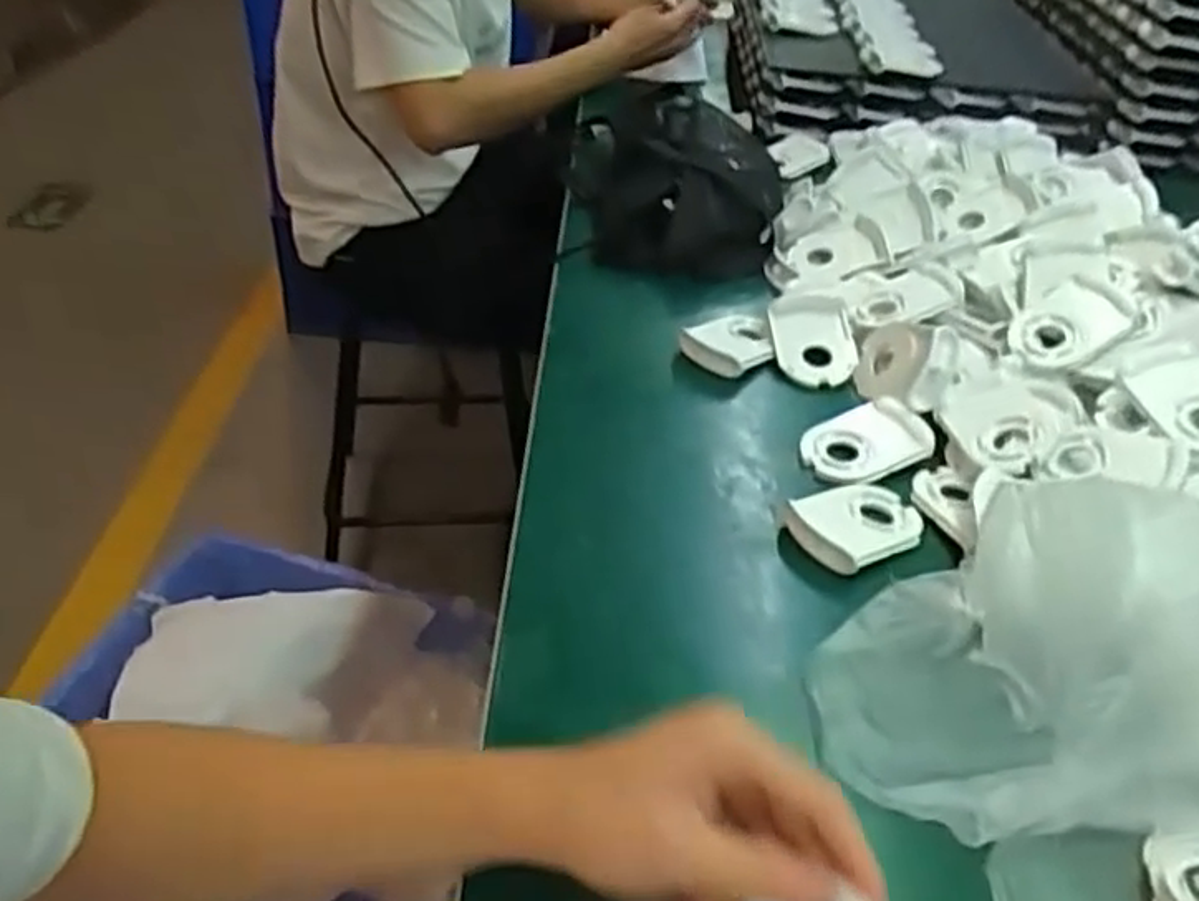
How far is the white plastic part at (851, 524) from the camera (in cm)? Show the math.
Edge pixels: (797, 544), (916, 510)
Physical size ≈ 7.3 cm
Size in the image = √((916 − 797)² + (544 − 510)²) = 124 px
Focal length ≈ 1020 px
Depth = focal length × physical size ÷ size in the image = 1020 × 7.3 ÷ 124 = 60.0 cm
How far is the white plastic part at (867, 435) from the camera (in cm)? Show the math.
Edge pixels: (805, 467), (923, 418)
Physical size ≈ 8.2 cm
Size in the image = √((923 − 805)² + (467 − 418)²) = 128 px
Depth = focal length × physical size ÷ size in the image = 1020 × 8.2 ÷ 128 = 65.3 cm
